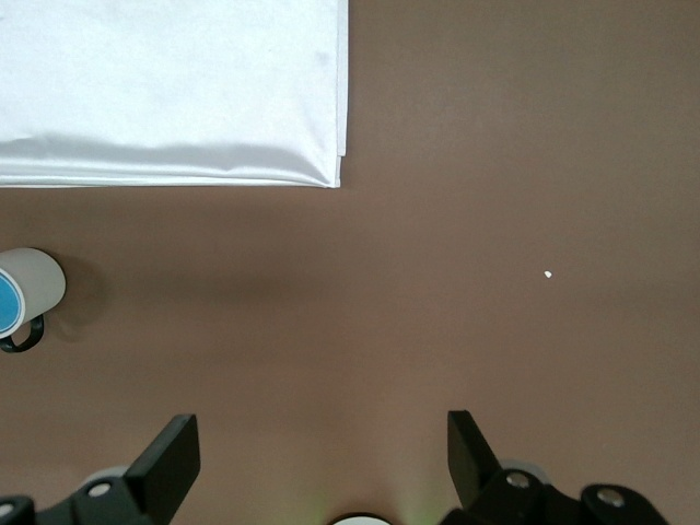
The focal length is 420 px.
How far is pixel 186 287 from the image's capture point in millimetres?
555

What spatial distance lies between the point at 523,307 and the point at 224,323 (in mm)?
403

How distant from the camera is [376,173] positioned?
1.723 feet

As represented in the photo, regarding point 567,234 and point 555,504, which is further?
point 567,234

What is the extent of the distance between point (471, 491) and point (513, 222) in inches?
18.62

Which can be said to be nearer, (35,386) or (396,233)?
(396,233)

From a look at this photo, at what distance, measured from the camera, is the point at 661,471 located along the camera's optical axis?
2.094 feet

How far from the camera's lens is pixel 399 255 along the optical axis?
551 mm

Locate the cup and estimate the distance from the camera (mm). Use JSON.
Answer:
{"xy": [8, 303], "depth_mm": 459}

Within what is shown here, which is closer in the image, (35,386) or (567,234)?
(567,234)

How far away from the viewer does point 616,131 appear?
20.38 inches

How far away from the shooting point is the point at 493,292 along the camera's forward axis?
56.5cm

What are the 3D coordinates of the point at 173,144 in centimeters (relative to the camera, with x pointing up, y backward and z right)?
(14.3, -50.6, -21.5)

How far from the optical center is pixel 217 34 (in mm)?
481

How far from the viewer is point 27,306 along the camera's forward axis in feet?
1.55

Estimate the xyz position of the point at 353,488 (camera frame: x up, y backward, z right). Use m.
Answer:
(-0.336, -0.631, 0.002)

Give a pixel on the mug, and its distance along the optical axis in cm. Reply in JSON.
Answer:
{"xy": [36, 280], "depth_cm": 49.2}

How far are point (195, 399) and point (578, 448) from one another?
56.5 centimetres

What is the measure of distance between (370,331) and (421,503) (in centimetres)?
29.2
